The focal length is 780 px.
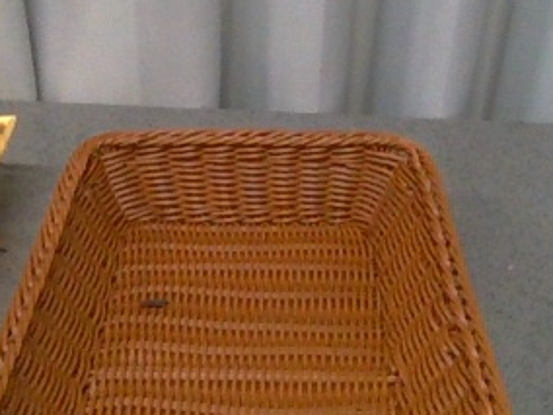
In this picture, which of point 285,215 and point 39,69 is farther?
point 39,69

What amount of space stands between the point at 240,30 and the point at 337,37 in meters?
0.090

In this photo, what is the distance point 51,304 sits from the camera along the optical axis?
0.427 metres

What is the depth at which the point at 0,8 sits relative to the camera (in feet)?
2.149

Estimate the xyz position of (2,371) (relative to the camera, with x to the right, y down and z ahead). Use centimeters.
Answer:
(-12.9, 7.7, 36.8)

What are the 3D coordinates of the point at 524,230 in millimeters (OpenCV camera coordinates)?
(183, 16, 588)

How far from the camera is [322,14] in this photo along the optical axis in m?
0.670

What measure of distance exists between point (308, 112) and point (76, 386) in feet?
1.261

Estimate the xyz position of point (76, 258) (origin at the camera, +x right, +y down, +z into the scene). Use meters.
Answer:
(-0.122, 0.030, 0.471)

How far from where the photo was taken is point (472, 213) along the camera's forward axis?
1.983 feet

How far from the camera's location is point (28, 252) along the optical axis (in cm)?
54.0

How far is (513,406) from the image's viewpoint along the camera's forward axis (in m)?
0.449

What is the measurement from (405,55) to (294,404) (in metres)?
0.392

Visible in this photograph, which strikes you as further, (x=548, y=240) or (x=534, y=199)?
(x=534, y=199)

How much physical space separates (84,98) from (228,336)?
347 millimetres

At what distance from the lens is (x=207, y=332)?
0.471m

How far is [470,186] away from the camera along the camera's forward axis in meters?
0.637

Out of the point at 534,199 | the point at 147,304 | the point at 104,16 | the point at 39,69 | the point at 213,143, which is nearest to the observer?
the point at 147,304

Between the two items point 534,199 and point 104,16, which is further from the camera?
point 104,16

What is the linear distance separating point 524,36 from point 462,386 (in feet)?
1.391

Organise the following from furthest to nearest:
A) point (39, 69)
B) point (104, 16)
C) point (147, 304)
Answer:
point (39, 69) → point (104, 16) → point (147, 304)

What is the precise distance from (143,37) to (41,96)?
0.130 metres

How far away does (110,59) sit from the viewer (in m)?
0.694
